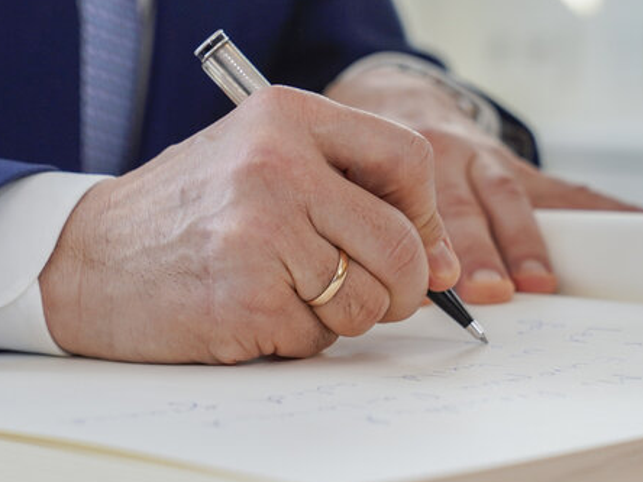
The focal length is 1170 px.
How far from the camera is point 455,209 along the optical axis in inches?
29.1

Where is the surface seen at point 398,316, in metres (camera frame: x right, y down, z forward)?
(0.04, 0.04, 0.55)

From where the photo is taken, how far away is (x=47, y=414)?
37 centimetres

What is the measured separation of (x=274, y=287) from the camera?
502 mm

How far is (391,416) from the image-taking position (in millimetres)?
379

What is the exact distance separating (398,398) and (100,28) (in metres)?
0.54

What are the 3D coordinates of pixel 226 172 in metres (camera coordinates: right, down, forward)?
(-0.04, -0.03, 0.51)

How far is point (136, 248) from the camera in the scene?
0.52 metres

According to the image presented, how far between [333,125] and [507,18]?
7.92 feet

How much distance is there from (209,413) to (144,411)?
0.02 meters

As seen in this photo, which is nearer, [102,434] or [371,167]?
[102,434]

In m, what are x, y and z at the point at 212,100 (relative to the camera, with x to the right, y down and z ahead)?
(-0.09, -0.11, 0.92)

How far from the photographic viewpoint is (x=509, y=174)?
0.78 metres

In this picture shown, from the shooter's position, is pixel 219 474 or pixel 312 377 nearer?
pixel 219 474

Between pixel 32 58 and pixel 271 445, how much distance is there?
21.3 inches

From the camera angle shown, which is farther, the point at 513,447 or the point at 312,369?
the point at 312,369

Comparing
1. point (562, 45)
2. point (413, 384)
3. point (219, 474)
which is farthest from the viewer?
point (562, 45)

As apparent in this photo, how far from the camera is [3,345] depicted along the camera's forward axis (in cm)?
53

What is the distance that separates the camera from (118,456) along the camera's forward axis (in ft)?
1.06

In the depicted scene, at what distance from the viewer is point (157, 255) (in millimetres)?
513

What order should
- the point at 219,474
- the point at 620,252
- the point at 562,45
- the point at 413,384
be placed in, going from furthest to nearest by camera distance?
the point at 562,45 > the point at 620,252 > the point at 413,384 > the point at 219,474

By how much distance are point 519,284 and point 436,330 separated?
0.45 feet

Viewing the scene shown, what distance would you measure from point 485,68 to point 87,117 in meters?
2.14
